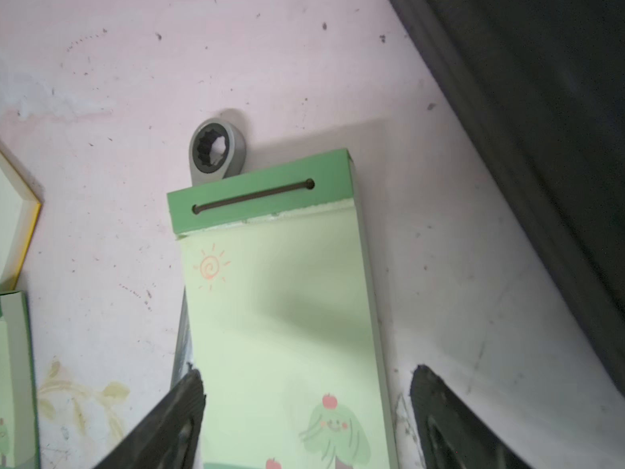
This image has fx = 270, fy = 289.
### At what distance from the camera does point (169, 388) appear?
0.164 metres

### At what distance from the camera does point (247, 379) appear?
0.126 metres

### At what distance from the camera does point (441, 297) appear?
0.112 metres

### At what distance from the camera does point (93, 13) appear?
0.203 metres

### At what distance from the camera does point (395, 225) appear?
0.119 metres

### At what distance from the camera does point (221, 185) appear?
0.121 metres

